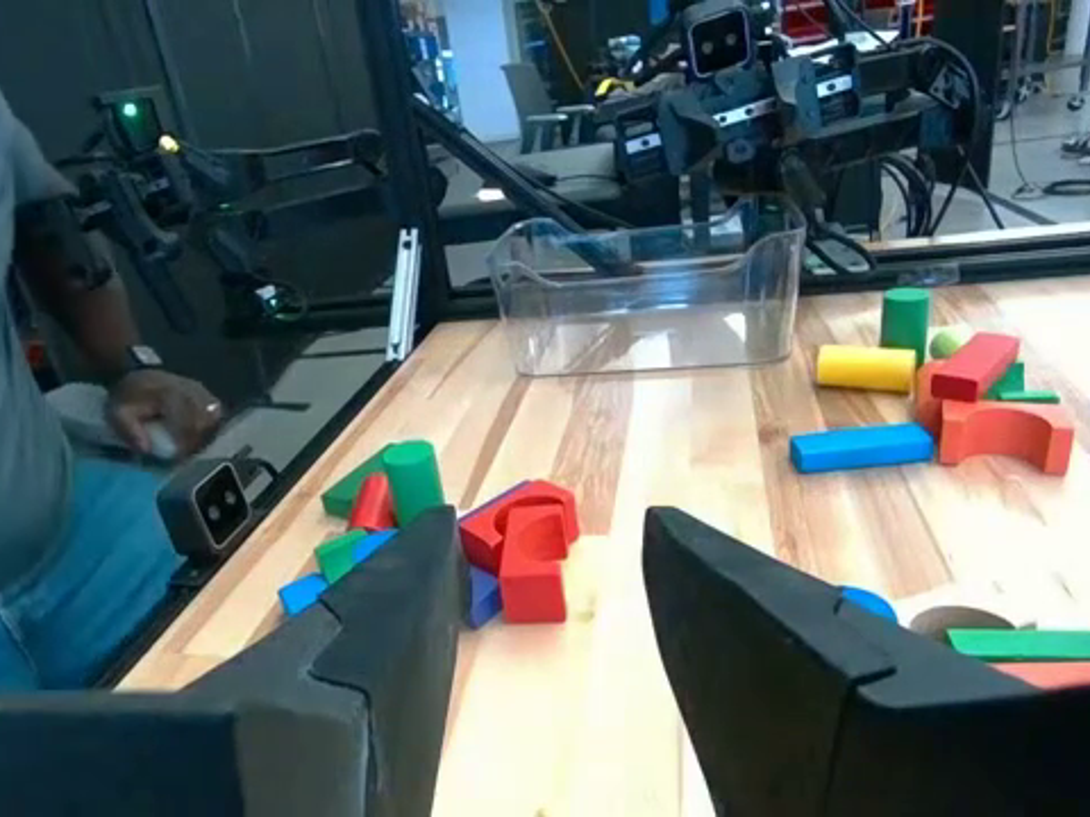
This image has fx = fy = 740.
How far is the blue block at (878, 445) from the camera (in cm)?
41.1
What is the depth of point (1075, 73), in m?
3.88
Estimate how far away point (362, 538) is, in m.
0.41
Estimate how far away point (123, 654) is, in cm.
39.0
